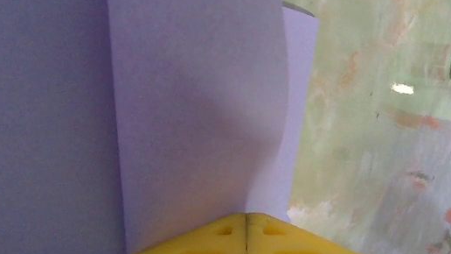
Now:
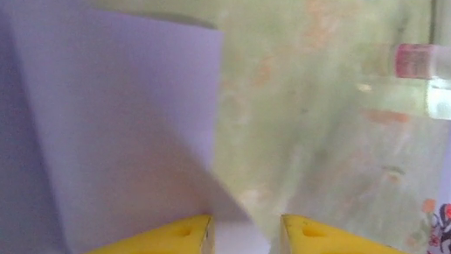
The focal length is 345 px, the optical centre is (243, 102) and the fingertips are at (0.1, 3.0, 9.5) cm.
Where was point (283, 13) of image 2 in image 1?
[374, 4]
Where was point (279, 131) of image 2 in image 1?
[354, 137]
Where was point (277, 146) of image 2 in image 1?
[351, 154]
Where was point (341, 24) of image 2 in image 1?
[418, 21]
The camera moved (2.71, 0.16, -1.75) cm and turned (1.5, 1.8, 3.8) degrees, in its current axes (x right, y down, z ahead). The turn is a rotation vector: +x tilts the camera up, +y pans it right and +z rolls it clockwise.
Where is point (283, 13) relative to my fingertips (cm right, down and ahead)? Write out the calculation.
Match in image 1: (374, 4)
Lens distortion: small
With the camera's turn undone = (374, 4) rotated by (-1.5, -1.8, -3.8) degrees = (355, 7)
Parallax in x = 355 − 283 = 72 px
Pixels from centre = 355 − 243 = 112 px
Depth = (focal length × move right − pixels from centre × move ahead) / parallax = (345 × 2.71 − 112 × (-1.75)) / 72 = (934.95 − (-196)) / 72 = 1130.95 / 72 = 15.7 cm
Right of the camera = (x − centre x) × depth / focal length = (283 − 243) × 15.7 / 345 = 1.8 cm
Down from the camera = (y − centre y) × depth / focal length = (13 − 102) × 15.7 / 345 = -4.1 cm
From the fingertips = (right, down, depth) − fingertips = (1.8, -4.1, 15.7) − (0.1, 3.0, 9.5) = (1.7, -7.1, 6.2) cm
Would the fingertips close on that exact spot? no
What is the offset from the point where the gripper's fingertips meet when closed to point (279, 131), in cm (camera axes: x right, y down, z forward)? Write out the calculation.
Match in image 1: (354, 137)
Lens distortion: small
With the camera's turn undone = (354, 137) rotated by (-1.5, -1.8, -3.8) degrees = (345, 139)
Parallax in x = 345 − 279 = 66 px
Pixels from centre = 345 − 243 = 102 px
Depth = (focal length × move right − pixels from centre × move ahead) / parallax = (345 × 2.71 − 102 × (-1.75)) / 66 = (934.95 − (-178.5)) / 66 = 1113.45 / 66 = 16.9 cm
Right of the camera = (x − centre x) × depth / focal length = (279 − 243) × 16.9 / 345 = 1.8 cm
Down from the camera = (y − centre y) × depth / focal length = (131 − 102) × 16.9 / 345 = 1.4 cm
From the fingertips = (right, down, depth) − fingertips = (1.8, 1.4, 16.9) − (0.1, 3.0, 9.5) = (1.7, -1.6, 7.4) cm
Would the fingertips close on that exact spot? no
